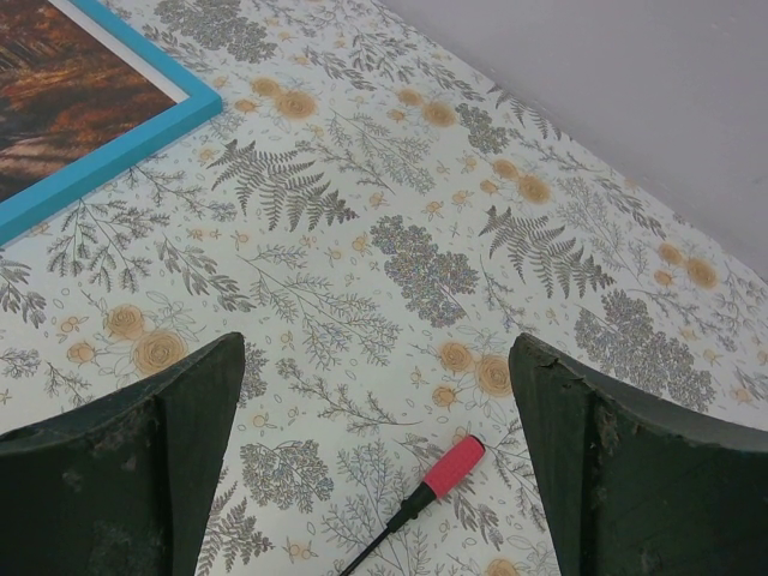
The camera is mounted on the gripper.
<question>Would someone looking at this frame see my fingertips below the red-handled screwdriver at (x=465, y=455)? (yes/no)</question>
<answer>No.</answer>
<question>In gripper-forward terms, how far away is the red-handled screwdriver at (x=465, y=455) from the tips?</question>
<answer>51 mm.</answer>
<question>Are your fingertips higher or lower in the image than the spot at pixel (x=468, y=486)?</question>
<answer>Higher.</answer>
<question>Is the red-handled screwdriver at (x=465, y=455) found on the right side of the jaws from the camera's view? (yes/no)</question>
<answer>Yes.</answer>
